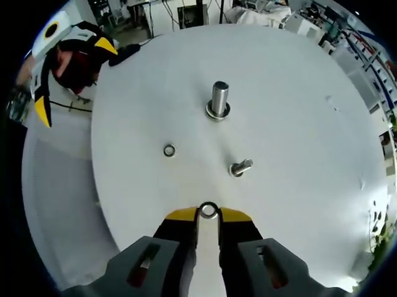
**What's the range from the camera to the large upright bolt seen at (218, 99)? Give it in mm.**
Roughly 154mm

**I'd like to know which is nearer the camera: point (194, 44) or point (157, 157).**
Point (157, 157)

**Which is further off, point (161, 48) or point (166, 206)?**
Point (161, 48)

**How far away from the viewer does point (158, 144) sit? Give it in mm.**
Roughly 193mm

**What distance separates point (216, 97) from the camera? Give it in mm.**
Roughly 152mm

